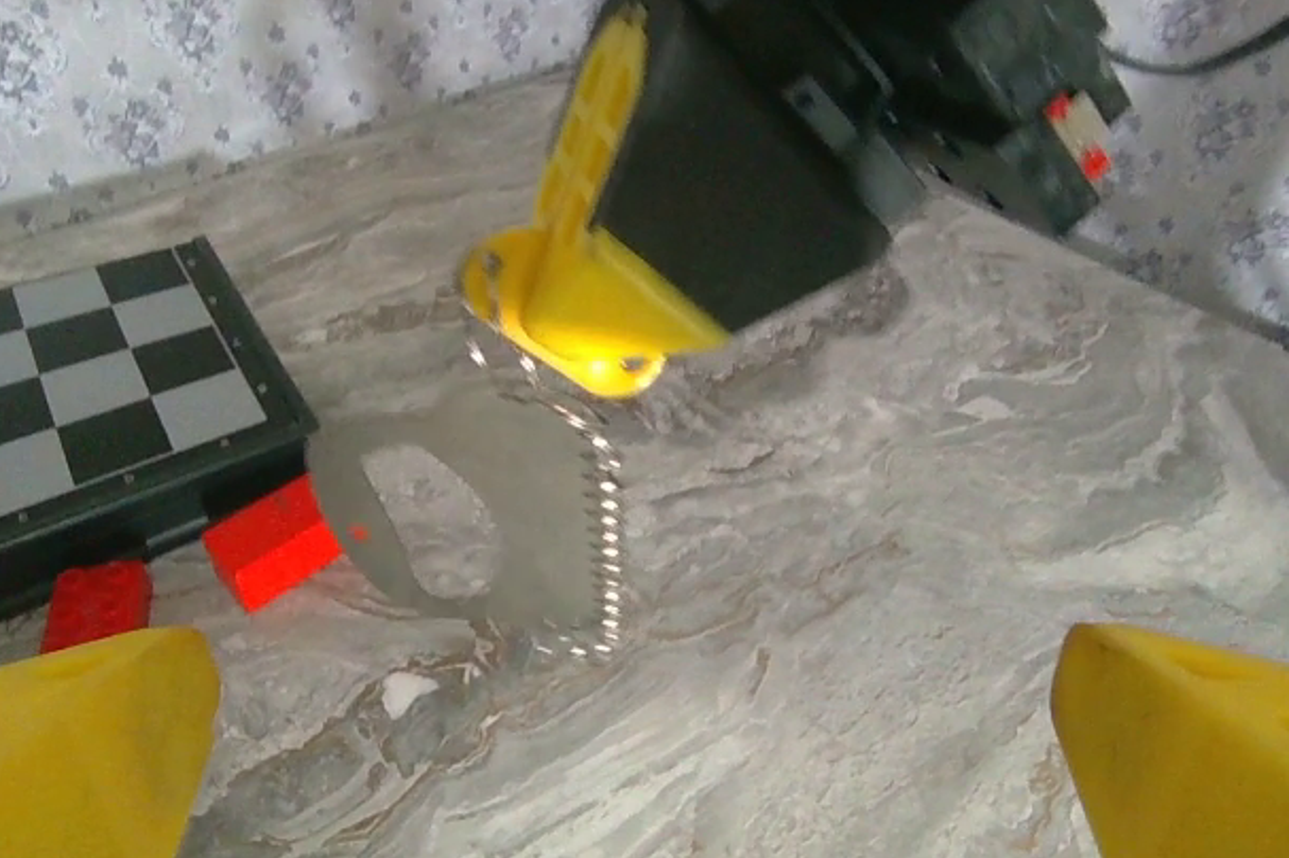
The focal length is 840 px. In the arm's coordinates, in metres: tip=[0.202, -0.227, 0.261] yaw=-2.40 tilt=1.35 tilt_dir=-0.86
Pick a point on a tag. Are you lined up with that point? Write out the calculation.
Tag: at (483, 551)
Spot straight below the gripper: below the picture
Offset right in the picture ≈ -0.046 m
Offset up in the picture ≈ 0.199 m
Picture right, in the arm's axes = (cos(yaw), sin(yaw)) = (cos(-2.40), sin(-2.40)) = (-0.737, -0.675)
Picture up, in the arm's axes = (-sin(yaw), cos(yaw)) = (0.675, -0.737)
Move = offset right × picture right + offset up × picture up = -0.046 × (-0.737, -0.675) + 0.199 × (0.675, -0.737) = (0.168, -0.116) m
New position = tip + move = (0.202, -0.227) + (0.168, -0.116) = (0.370, -0.343) m
Distance to move = √(0.168² + (-0.116)²) = 0.204 m
Lined up (within 0.02 m)? 0.204 ≥ 0.02, so no
